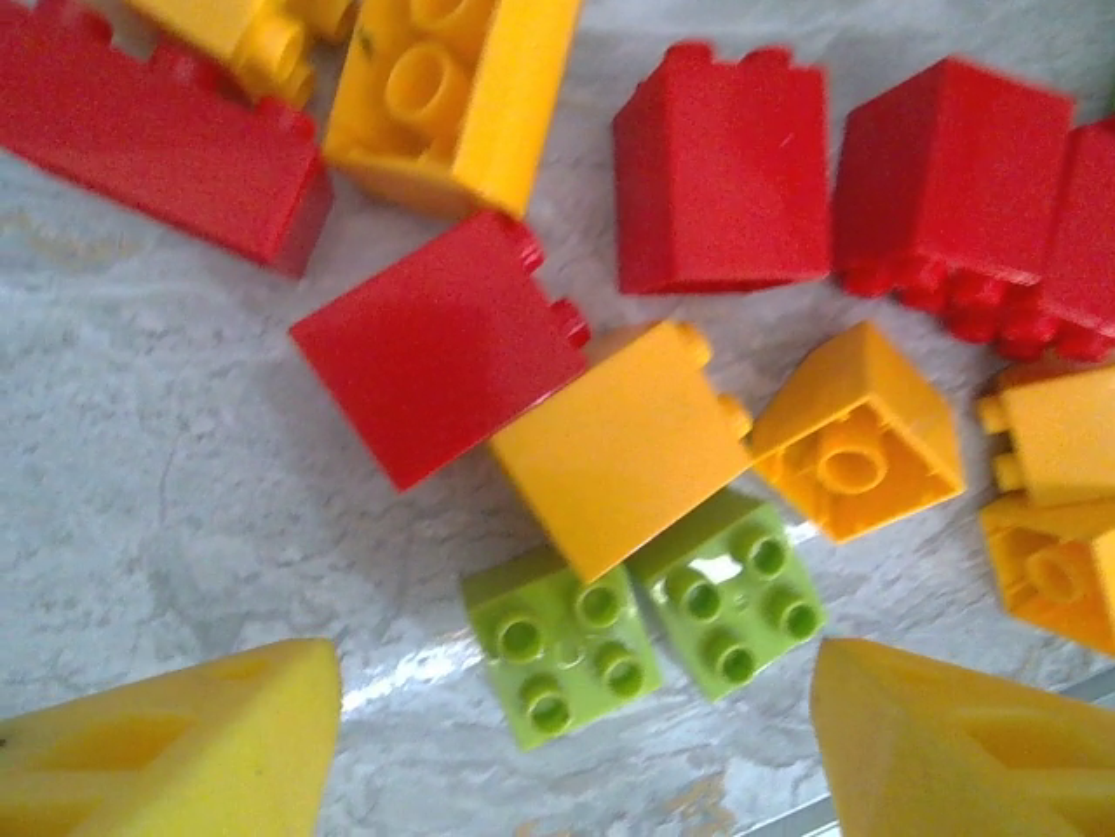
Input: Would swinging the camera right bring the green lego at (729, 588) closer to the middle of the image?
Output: Yes.
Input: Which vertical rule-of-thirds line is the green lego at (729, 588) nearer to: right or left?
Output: Right.
